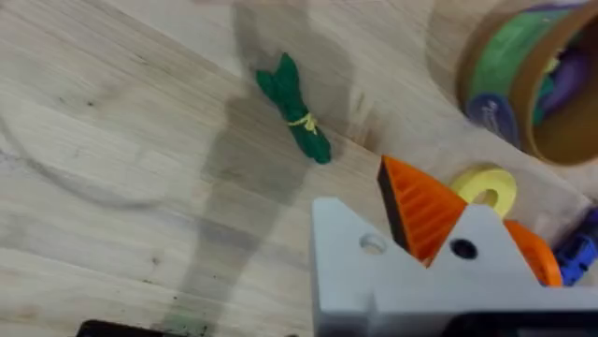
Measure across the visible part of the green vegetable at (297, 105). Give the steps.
Real size ≈ 9.6 cm
Opposite edges: (275, 71), (331, 157)
Apparent size = sqrt((331 - 275)^2 + (157 - 71)^2) = 103 px
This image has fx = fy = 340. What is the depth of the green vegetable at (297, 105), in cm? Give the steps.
Depth = focal length * real size / apparent size = 340 * 9.6 / 103 = 31.7 cm
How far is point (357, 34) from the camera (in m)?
0.312
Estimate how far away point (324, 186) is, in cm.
35.5
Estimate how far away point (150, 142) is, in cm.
29.6
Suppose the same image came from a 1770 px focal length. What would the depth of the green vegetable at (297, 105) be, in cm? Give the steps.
Depth = focal length * real size / apparent size = 1770 * 9.6 / 103 = 165.0 cm
